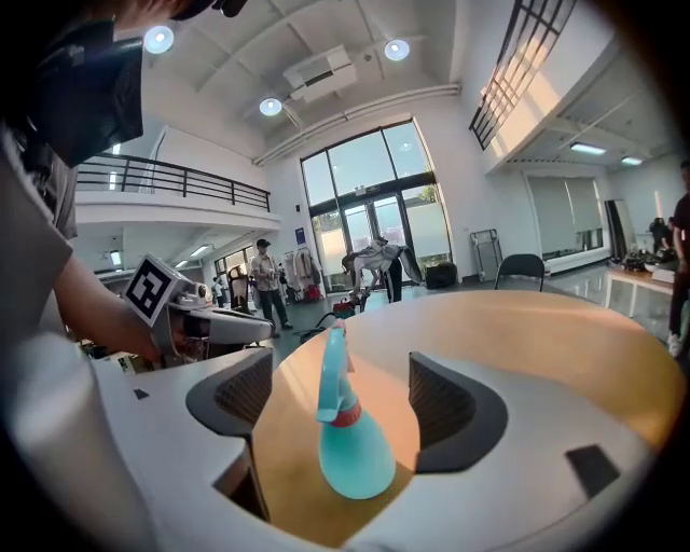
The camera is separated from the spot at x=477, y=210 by 9.1 feet.
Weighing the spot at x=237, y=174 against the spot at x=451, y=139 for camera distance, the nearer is the spot at x=451, y=139.
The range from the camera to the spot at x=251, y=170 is 13.4 feet.
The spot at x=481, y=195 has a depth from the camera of 8.7 feet.
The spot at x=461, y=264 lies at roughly 10.2 feet from the camera.
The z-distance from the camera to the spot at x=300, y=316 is 10.8 feet.
